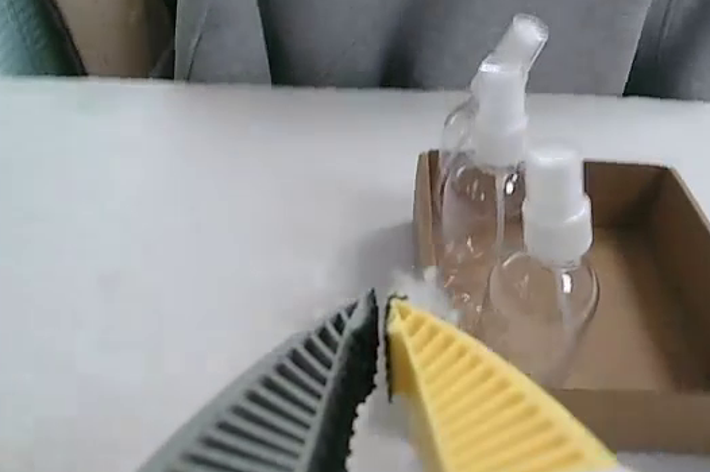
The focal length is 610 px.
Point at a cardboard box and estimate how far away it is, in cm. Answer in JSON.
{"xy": [685, 368], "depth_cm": 30.3}
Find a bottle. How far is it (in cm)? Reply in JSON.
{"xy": [517, 51], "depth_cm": 26.6}
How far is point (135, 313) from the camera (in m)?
0.302
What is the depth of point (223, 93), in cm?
47.5
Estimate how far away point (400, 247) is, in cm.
35.6
